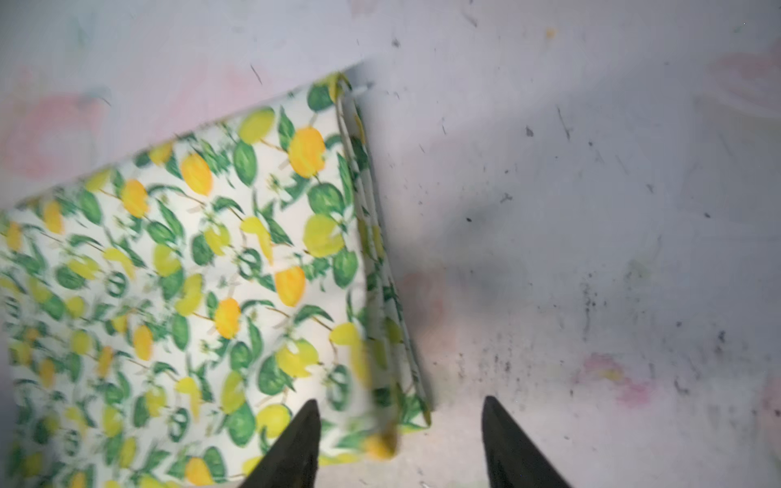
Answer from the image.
Q1. Give the along-axis distance from the fingertip plane to the fabric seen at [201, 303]. Tell me briefly.
A1. Roughly 3.4 in.

Q2. Horizontally speaking, is the fabric right of the tool tip? Return a boolean.
A2. false

